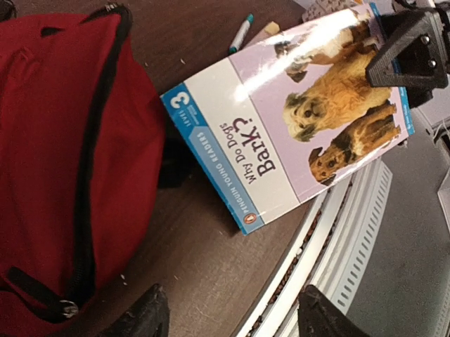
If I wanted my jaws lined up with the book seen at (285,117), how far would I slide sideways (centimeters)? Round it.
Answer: right by 4
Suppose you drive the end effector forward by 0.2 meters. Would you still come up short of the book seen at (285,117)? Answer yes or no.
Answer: No.
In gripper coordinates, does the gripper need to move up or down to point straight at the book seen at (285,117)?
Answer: up
